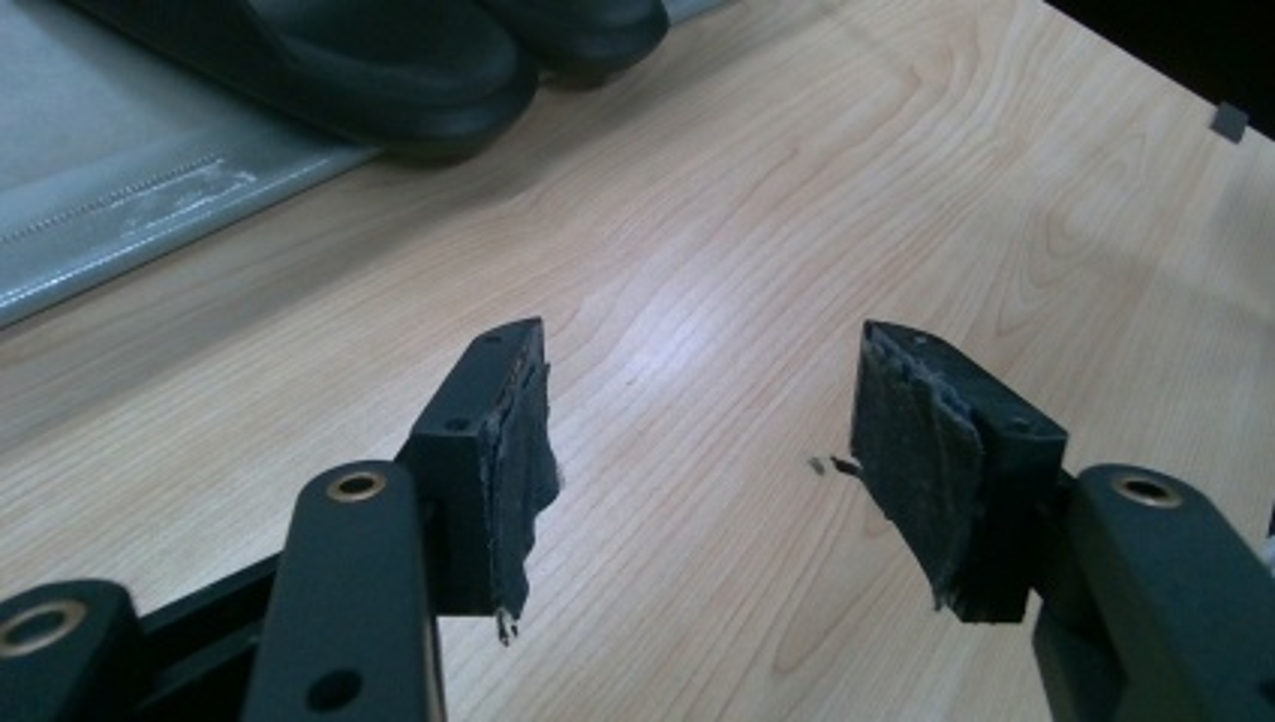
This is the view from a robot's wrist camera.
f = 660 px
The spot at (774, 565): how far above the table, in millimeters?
0mm
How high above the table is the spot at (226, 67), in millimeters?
25mm
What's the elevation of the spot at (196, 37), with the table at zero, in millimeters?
31mm
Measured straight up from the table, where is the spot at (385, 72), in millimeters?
36mm
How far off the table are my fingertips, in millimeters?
105mm
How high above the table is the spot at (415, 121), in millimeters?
31mm
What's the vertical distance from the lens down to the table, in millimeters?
196mm
